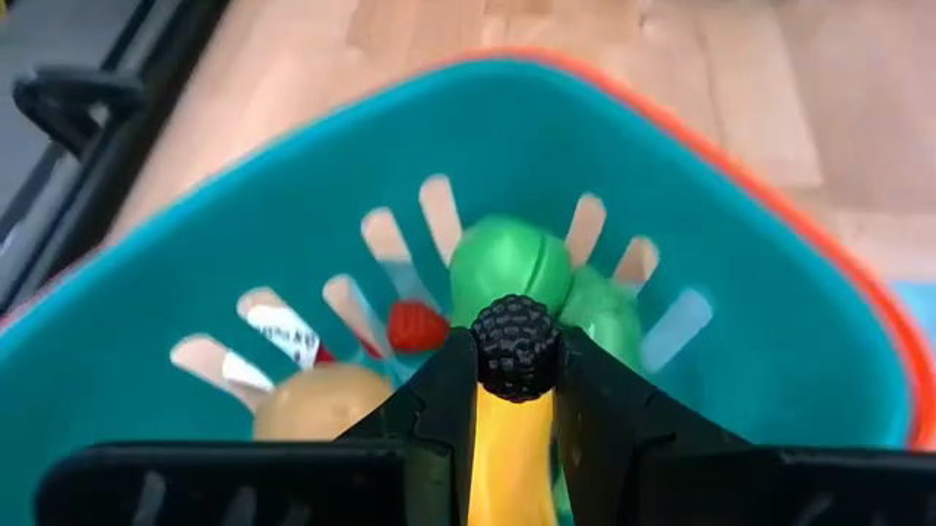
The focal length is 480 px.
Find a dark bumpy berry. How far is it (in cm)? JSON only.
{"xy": [515, 329], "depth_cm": 10.2}
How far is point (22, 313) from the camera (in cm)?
12.7
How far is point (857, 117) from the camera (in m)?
0.254
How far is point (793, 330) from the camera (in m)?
0.128
